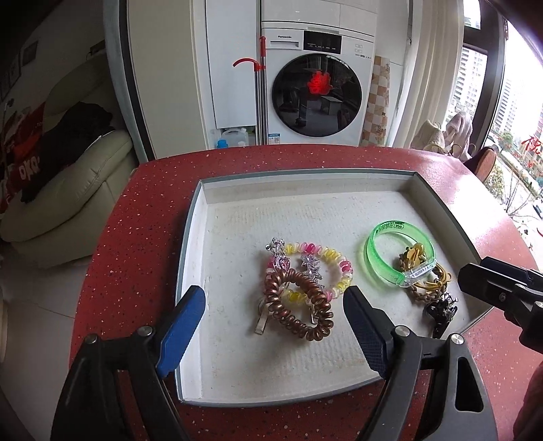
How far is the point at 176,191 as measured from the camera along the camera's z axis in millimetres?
266

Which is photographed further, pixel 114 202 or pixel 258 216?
pixel 114 202

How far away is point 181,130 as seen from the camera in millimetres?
737

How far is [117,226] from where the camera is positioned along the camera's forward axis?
8.86 inches

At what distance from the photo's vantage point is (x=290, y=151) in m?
0.332

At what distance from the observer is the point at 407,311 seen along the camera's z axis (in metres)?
0.149

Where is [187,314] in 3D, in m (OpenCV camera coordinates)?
(-0.040, 0.039, 0.087)

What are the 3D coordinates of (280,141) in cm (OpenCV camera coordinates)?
(3.6, -51.6, 112.2)

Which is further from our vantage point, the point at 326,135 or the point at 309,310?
the point at 326,135

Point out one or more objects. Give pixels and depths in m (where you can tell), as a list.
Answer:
- pink-and-yellow spiral tie (334, 261)
- washing machine (315, 84): 0.870 m
- black clip (441, 308): 0.132 m
- cream sofa (68, 190)
- brown spiral hair tie (298, 305)
- green bangle (383, 250)

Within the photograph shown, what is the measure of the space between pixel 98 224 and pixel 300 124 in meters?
1.095

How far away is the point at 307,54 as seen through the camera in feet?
2.415

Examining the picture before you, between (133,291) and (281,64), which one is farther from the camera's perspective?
(281,64)

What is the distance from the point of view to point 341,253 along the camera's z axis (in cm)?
19.2

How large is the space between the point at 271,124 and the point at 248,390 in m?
1.149

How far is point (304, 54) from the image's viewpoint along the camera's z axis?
737mm

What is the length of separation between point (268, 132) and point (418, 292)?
110.6cm

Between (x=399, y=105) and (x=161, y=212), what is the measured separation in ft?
5.131
